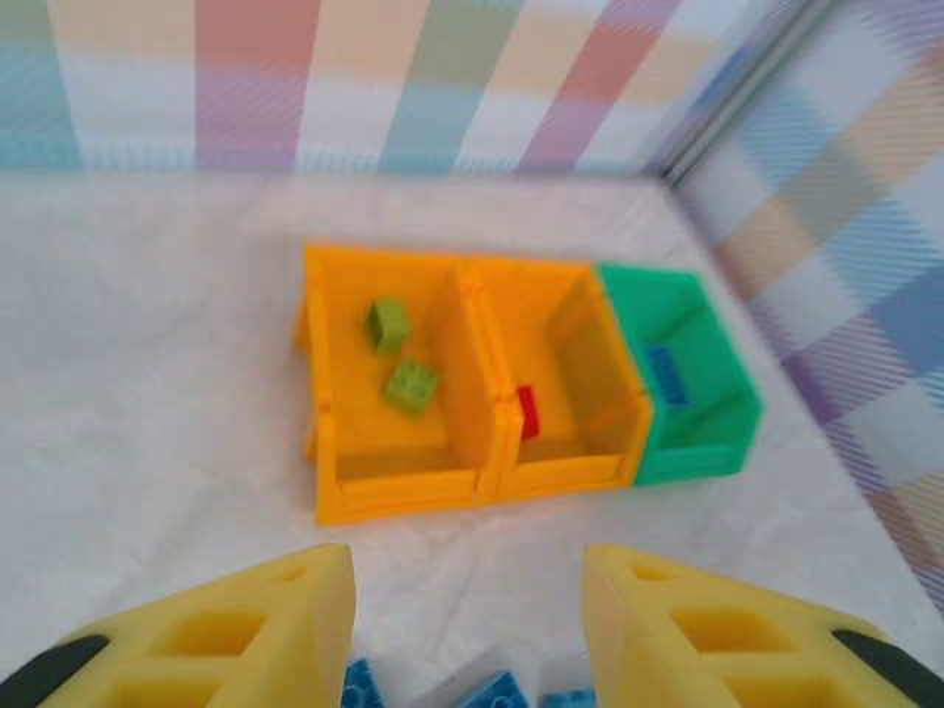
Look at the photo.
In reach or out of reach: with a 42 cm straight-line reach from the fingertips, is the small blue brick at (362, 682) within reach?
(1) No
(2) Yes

2

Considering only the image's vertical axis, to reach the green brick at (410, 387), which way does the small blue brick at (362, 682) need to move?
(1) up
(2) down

1

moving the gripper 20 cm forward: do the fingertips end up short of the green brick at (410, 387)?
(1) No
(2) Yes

2

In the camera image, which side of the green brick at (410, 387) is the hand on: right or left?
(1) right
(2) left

1

